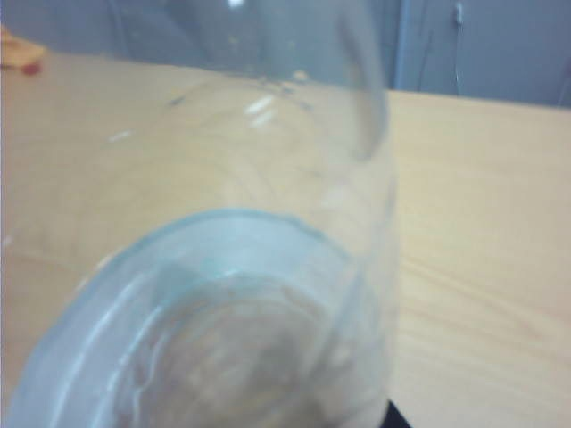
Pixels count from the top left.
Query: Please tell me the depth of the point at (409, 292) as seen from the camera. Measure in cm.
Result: 25.4 cm
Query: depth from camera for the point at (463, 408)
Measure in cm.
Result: 19.1 cm
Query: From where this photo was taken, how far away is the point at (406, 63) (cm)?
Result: 163.8 cm
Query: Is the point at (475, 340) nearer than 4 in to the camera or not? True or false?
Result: False
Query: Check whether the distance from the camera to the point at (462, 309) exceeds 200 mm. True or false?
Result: True
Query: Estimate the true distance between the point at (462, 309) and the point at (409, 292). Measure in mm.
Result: 31 mm
